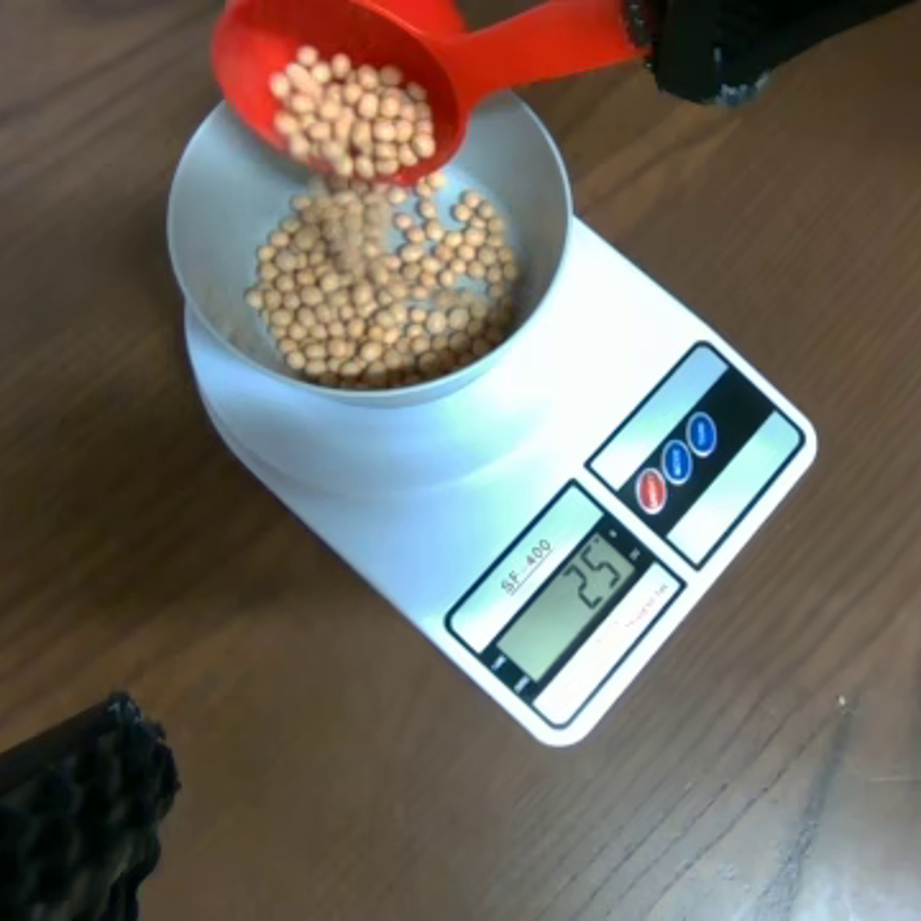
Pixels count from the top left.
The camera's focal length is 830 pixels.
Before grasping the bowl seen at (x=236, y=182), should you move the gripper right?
no

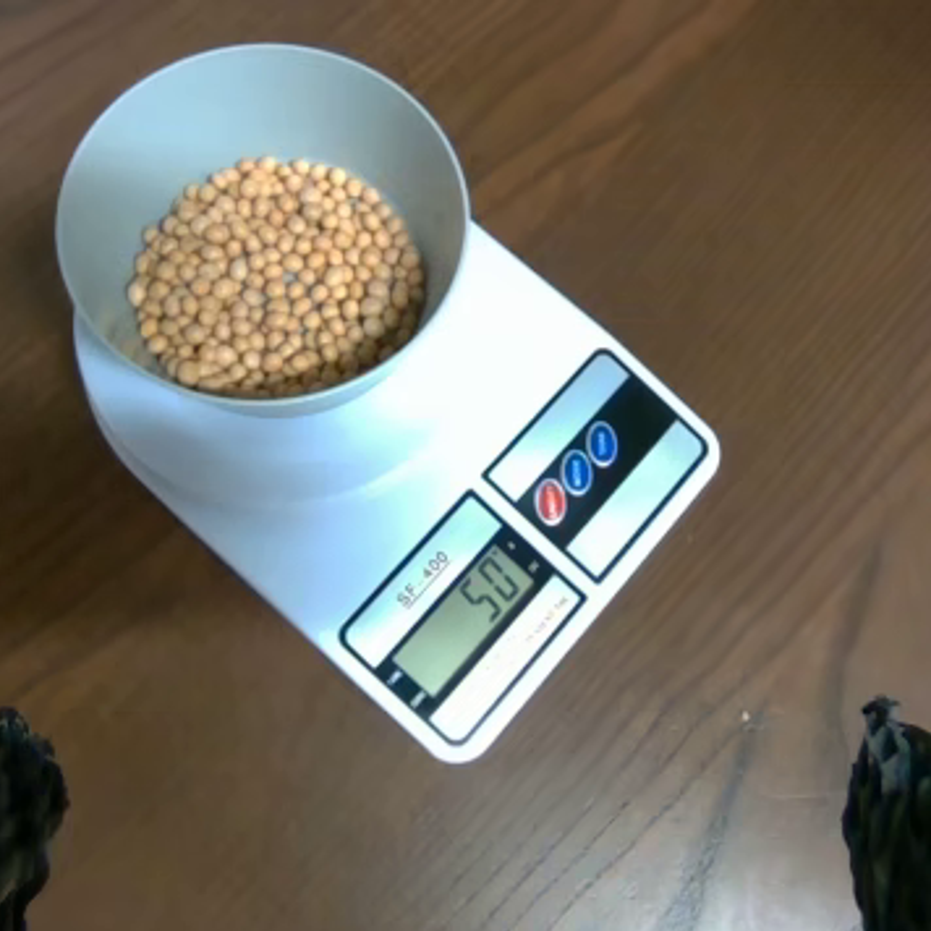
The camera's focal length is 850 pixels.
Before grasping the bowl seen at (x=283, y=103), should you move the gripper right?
no

